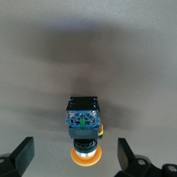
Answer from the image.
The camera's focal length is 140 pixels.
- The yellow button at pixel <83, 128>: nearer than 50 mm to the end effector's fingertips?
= Yes.
